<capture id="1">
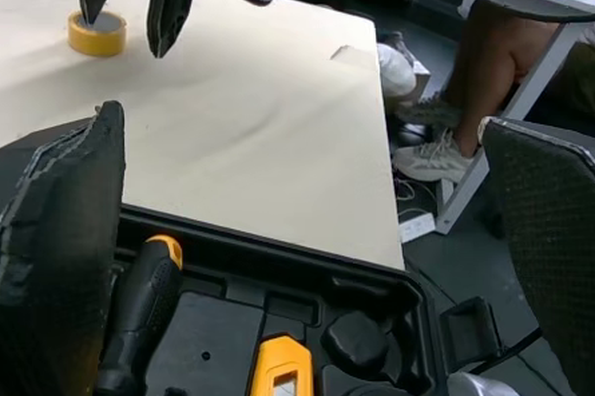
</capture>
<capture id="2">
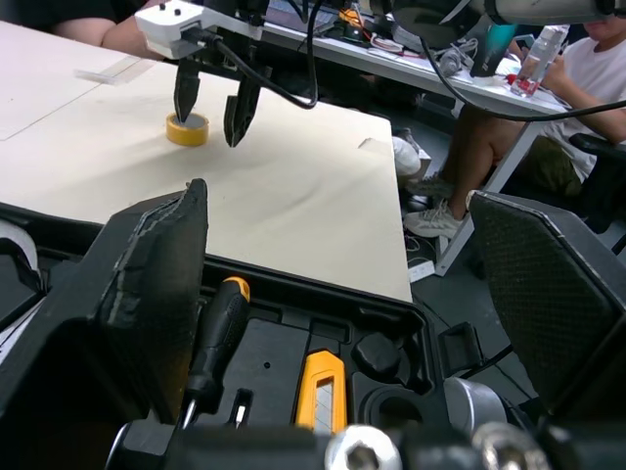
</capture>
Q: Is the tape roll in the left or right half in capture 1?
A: Left
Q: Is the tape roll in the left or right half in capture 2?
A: Left
